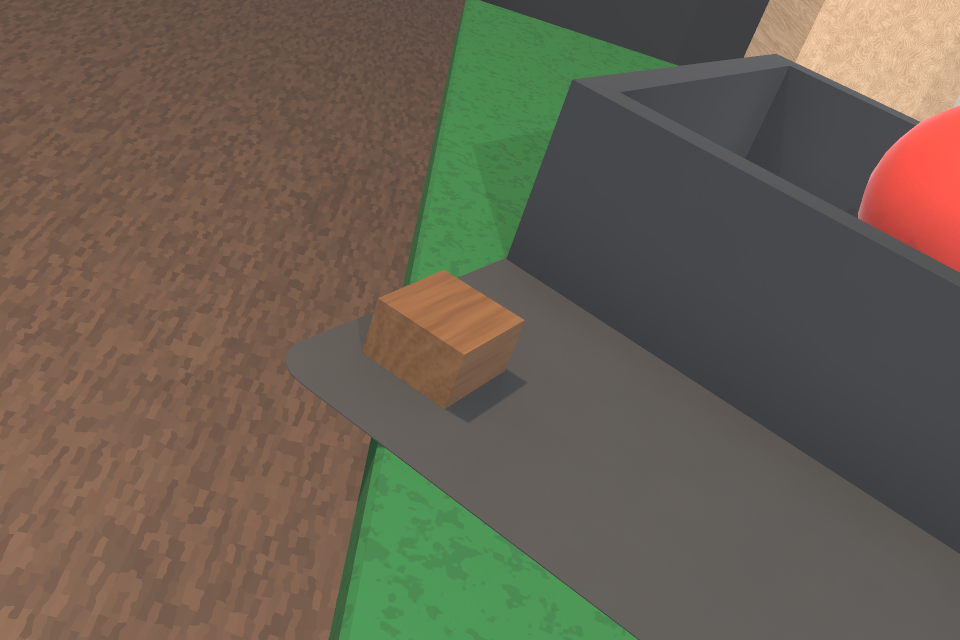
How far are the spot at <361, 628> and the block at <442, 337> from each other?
It comes to 3.8 inches.
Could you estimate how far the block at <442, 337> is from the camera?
The block at <442, 337> sits about 11.4 inches away.
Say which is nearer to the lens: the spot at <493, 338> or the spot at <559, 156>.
It looks like the spot at <493, 338> is nearer.
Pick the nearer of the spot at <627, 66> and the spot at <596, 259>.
It's the spot at <596, 259>.
